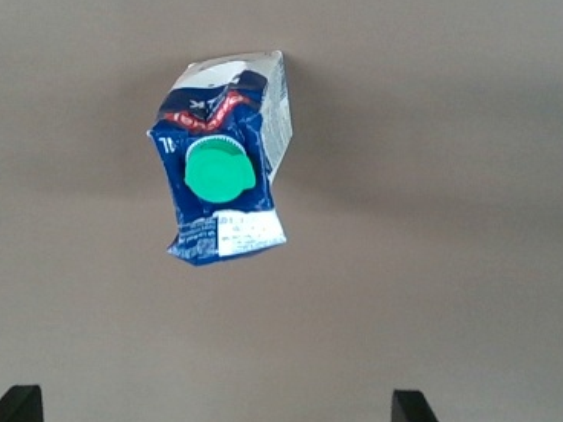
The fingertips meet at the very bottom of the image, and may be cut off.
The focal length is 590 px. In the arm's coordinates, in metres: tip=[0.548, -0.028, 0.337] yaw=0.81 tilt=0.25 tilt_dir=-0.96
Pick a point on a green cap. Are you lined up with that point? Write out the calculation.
Green cap: at (219, 172)
Spot straight below the gripper: (251, 205)
Gap right in the picture ~ -0.016 m
Gap up in the picture ~ 0.018 m
Picture right, in the arm's axes = (cos(yaw), sin(yaw)) = (cos(0.81), sin(0.81)) = (0.689, 0.724)
Picture up, in the arm's axes = (-sin(yaw), cos(yaw)) = (-0.724, 0.689)
Move = gap right * picture right + gap up * picture up = -0.016 * (0.689, 0.724) + 0.018 * (-0.724, 0.689) = (-0.024, 0.001) m
Target = tip + move = (0.548, -0.028) + (-0.024, 0.001) = (0.524, -0.027) m
Length of the move = sqrt((-0.024)**2 + 0.001**2) = 0.024 m
Lined up (within 0.02 m)? 0.024 >= 0.02, so no
